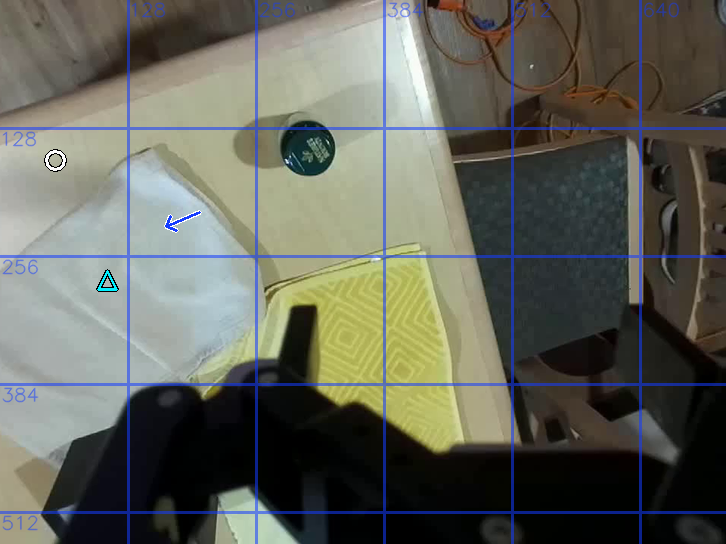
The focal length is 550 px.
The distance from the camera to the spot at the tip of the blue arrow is 57.5 centimetres.
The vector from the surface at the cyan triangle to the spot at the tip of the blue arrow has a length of 8.8 centimetres.
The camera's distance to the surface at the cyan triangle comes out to 58.6 centimetres.
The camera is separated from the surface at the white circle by 54.1 centimetres.
